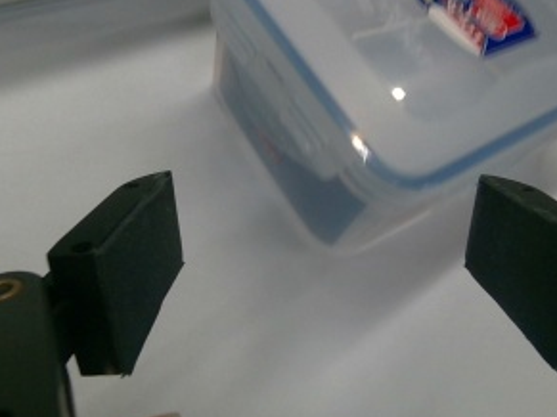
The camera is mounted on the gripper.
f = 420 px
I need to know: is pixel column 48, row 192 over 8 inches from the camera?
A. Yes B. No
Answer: B. No
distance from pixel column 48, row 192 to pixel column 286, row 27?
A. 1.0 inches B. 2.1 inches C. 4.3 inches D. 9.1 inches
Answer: C. 4.3 inches
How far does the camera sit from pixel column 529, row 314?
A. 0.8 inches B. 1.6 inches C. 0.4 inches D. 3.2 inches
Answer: D. 3.2 inches
